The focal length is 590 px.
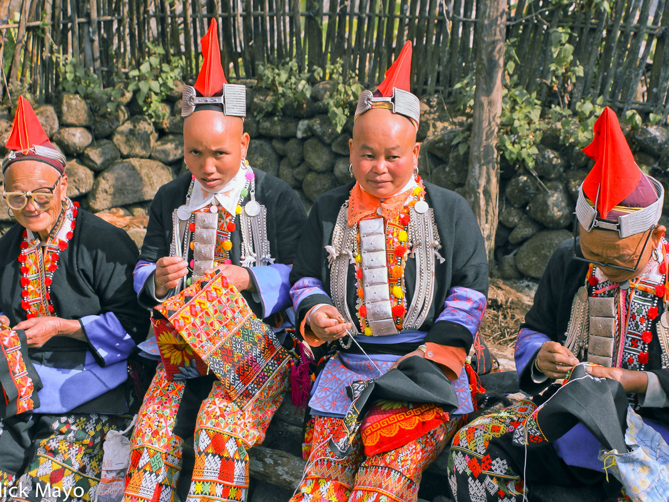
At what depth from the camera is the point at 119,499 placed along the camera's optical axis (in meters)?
2.70

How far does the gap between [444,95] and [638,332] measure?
3.60 meters

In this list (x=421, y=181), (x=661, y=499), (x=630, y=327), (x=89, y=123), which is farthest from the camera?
(x=89, y=123)

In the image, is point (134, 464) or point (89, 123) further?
point (89, 123)

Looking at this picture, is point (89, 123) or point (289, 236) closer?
point (289, 236)

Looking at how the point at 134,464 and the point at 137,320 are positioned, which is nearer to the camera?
the point at 134,464

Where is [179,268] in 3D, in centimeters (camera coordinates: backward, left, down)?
(-276, 72, 8)

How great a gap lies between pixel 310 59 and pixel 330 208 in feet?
11.0

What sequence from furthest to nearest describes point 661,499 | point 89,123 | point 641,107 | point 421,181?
point 89,123, point 641,107, point 421,181, point 661,499

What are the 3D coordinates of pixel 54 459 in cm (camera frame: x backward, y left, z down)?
(-271, 127, 95)

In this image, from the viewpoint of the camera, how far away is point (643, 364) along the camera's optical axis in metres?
2.24

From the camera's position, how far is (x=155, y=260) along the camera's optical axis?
3.04 metres

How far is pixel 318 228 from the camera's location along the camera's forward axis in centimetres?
277

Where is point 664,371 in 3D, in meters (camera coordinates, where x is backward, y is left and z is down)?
(-2.12, -1.20, 0.44)

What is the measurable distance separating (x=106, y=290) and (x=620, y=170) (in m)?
2.38

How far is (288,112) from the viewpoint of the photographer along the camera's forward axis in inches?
229

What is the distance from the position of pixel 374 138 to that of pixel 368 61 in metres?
3.35

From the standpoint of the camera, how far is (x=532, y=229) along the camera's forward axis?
5.02m

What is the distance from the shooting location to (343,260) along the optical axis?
2681 millimetres

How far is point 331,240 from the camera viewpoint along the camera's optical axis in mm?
2715

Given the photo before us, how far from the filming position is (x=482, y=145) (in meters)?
4.71

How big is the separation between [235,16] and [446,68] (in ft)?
6.87

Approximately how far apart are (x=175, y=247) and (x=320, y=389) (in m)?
1.06
